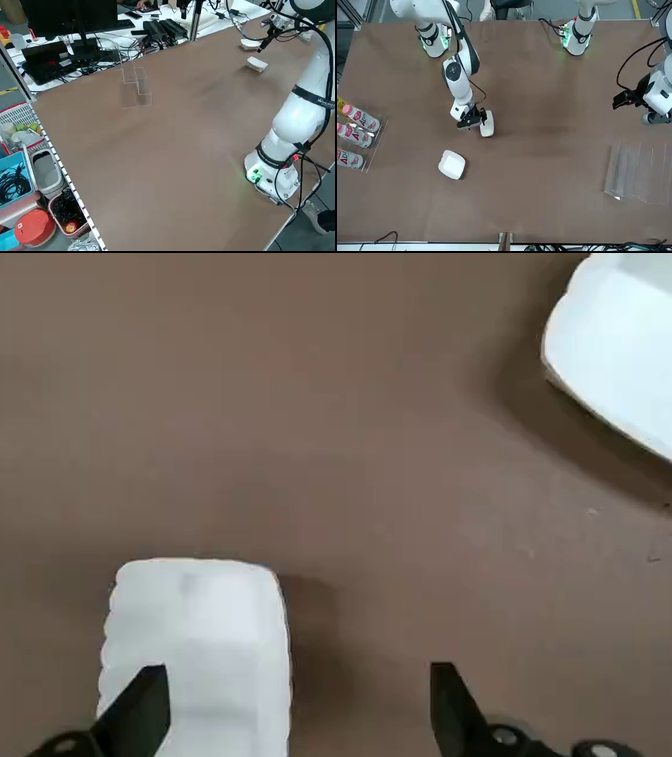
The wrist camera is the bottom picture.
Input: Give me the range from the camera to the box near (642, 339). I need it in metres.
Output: 0.240 metres.
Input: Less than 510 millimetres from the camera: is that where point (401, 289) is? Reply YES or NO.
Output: YES.
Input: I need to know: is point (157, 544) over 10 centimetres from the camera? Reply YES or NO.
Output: YES.
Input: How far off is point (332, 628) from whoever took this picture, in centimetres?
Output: 24.2 centimetres.
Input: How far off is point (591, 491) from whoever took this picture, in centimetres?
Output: 23.8 centimetres.
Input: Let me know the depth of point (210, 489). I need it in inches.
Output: 10.0 inches.
